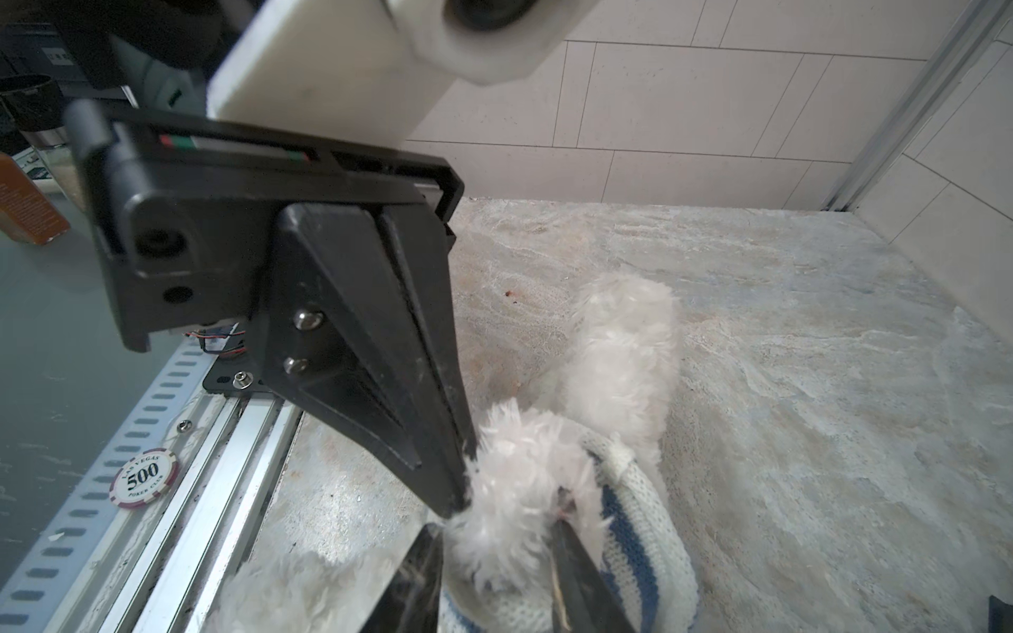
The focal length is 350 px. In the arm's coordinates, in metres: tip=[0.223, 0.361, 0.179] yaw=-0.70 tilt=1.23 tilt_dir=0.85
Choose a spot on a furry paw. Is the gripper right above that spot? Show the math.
Furry paw: pixel (521, 465)
Going straight down, the gripper lands at: (483, 545)
Gap right in the picture ≈ 0.009 m
Gap up in the picture ≈ 0.013 m
Picture right, in the arm's axes = (cos(yaw), sin(yaw)) = (cos(-0.70), sin(-0.70)) = (0.765, -0.644)
Picture up, in the arm's axes = (-sin(yaw), cos(yaw)) = (0.644, 0.765)
Move = gap right × picture right + gap up × picture up = 0.009 × (0.765, -0.644) + 0.013 × (0.644, 0.765) = (0.015, 0.004) m
Goal = tip + move = (0.223, 0.361) + (0.015, 0.004) = (0.238, 0.365) m
Distance to move = √(0.015² + 0.004²) = 0.016 m
Lined up (within 0.02 m)? 0.016 < 0.02, so yes
